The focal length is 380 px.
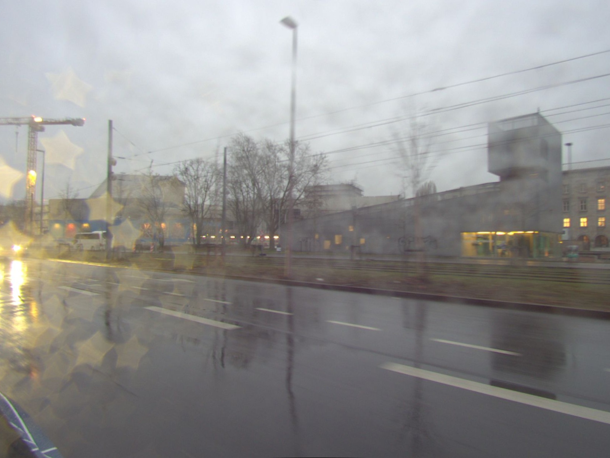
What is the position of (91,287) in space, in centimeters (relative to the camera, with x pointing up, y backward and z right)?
(-179, -1220, -668)

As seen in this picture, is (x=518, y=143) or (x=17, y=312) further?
(x=518, y=143)

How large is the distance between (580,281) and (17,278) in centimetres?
2140

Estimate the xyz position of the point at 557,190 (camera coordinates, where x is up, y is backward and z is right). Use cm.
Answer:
(400, -3951, 2701)

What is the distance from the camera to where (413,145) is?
1124cm

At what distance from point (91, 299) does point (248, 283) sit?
4.64 metres

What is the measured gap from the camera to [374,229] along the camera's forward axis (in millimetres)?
47865

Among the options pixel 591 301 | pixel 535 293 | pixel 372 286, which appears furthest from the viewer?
pixel 372 286

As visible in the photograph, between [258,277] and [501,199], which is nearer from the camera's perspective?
[258,277]

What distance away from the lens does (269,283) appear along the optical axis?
492 inches

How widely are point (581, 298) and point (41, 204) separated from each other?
37.6 metres

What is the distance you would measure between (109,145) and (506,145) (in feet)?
116

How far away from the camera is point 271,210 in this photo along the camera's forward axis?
204 ft

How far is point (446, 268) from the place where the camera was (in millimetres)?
17728

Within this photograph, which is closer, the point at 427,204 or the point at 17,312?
the point at 17,312

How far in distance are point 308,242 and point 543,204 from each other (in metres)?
30.9

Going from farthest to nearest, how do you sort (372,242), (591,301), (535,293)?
(372,242) → (535,293) → (591,301)

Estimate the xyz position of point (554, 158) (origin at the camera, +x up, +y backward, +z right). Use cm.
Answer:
(721, -3889, 2622)

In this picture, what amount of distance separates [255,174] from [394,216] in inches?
958

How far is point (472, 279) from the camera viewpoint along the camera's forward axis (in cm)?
1207

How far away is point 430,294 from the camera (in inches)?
356

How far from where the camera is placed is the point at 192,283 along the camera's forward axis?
1313 cm

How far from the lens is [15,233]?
7621 cm
